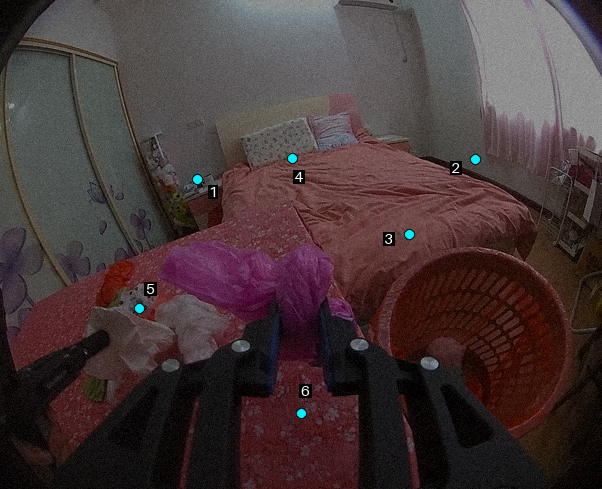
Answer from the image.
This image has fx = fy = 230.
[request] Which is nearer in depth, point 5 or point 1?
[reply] point 5
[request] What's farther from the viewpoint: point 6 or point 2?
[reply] point 2
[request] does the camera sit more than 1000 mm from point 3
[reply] no
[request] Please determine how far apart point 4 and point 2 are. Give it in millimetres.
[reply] 2102
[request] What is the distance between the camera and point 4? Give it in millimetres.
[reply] 2033
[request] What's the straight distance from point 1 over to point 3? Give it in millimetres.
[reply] 2112
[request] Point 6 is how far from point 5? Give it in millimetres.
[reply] 253
